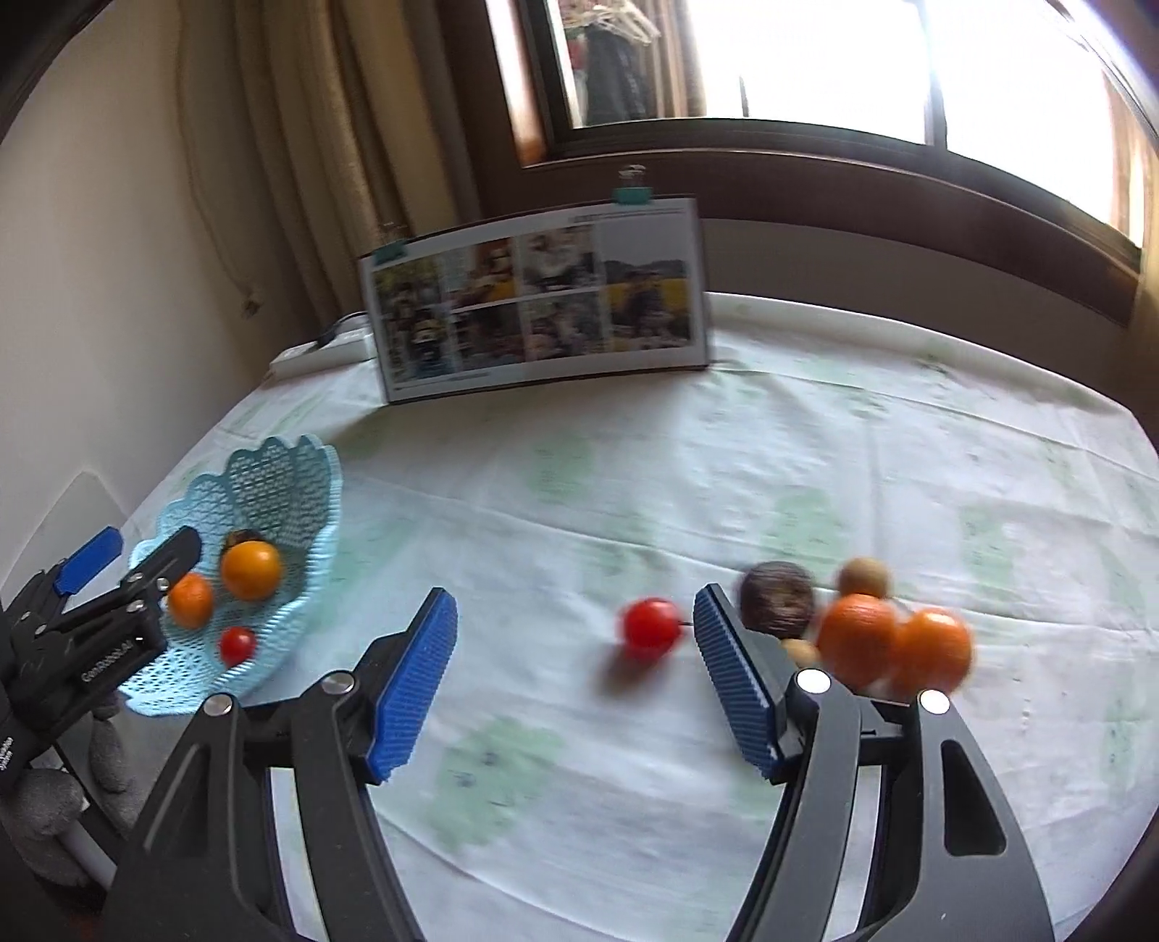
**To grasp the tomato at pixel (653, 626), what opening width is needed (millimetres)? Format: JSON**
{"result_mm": 25}

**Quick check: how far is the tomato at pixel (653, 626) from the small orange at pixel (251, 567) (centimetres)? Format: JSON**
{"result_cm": 23.5}

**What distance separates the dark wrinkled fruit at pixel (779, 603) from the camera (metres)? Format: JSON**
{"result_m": 0.168}

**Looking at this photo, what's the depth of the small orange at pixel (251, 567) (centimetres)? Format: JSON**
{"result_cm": 21.7}

